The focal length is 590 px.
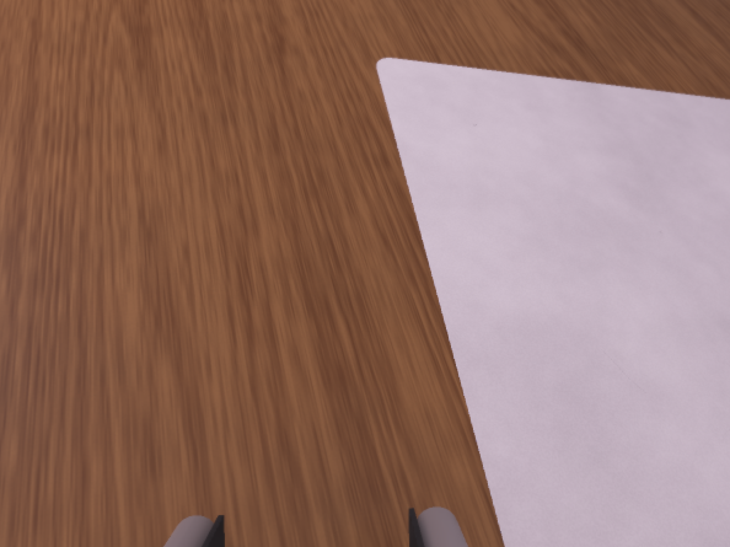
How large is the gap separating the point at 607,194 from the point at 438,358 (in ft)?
0.472

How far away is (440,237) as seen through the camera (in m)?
0.250

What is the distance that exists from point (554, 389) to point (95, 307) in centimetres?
16.1

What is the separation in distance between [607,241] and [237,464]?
0.631 ft

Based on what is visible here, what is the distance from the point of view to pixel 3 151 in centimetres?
22.7

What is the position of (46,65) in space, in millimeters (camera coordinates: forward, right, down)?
(263, -141, -91)

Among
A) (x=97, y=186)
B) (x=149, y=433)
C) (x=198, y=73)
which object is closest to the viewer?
(x=149, y=433)

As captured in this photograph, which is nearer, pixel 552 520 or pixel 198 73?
pixel 552 520

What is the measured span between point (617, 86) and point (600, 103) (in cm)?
3.0

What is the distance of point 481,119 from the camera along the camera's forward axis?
31.2cm

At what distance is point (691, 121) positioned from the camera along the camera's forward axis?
1.187 feet

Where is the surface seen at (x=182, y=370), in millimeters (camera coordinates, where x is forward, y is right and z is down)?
(187, -58, 31)

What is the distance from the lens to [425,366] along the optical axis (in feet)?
0.684

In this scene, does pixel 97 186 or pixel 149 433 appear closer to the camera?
pixel 149 433

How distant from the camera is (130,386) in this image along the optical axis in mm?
180

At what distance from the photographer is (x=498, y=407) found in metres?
0.204

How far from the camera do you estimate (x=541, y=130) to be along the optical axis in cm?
31.8

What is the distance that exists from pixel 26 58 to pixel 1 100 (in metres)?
0.031

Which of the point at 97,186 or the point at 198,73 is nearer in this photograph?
the point at 97,186

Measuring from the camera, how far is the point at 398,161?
27.6 cm

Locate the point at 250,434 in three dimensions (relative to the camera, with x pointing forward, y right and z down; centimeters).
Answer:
(17.9, -3.5, 4.9)

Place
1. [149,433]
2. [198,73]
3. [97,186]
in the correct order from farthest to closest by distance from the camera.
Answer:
[198,73] > [97,186] > [149,433]

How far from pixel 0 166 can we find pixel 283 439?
0.149 metres
